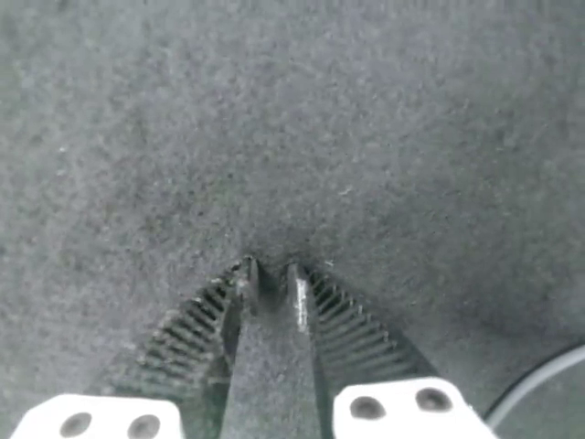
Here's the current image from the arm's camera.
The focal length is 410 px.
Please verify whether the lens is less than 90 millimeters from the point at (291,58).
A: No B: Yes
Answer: A
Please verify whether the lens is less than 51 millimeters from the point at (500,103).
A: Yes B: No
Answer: B
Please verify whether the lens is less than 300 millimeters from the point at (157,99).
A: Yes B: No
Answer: A
